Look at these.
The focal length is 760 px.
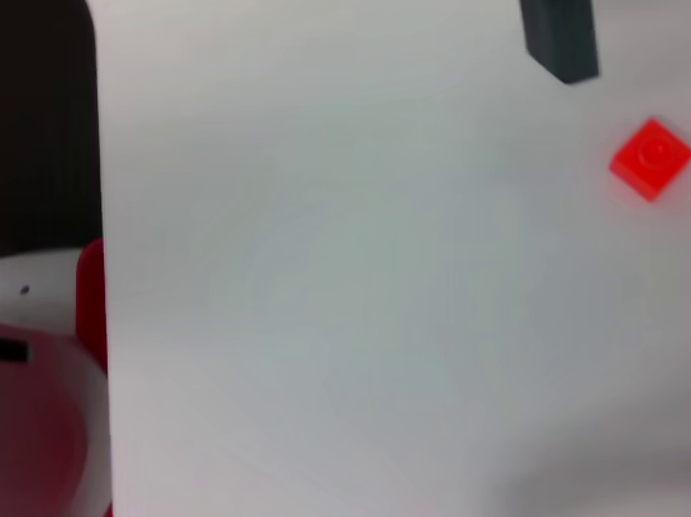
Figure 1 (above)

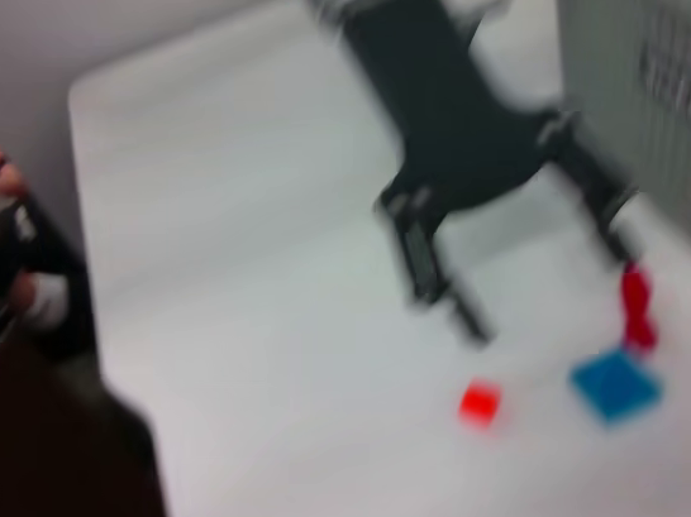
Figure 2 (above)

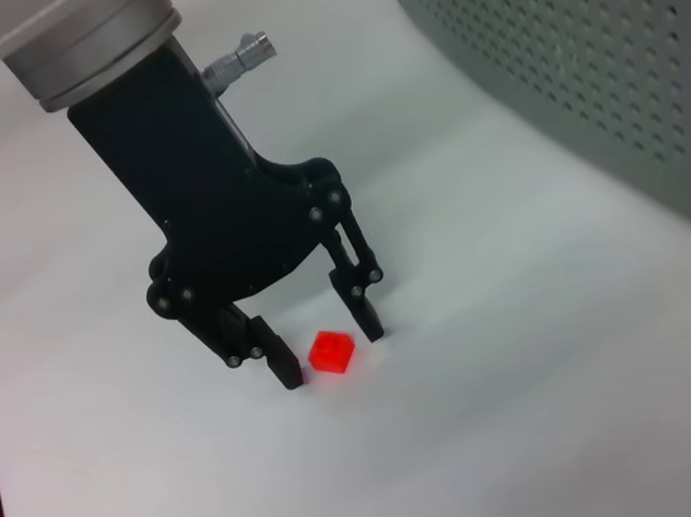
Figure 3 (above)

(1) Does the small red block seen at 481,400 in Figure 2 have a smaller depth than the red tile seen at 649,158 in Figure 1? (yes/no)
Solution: no
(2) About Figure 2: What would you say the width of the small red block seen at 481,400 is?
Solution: approximately 2 cm
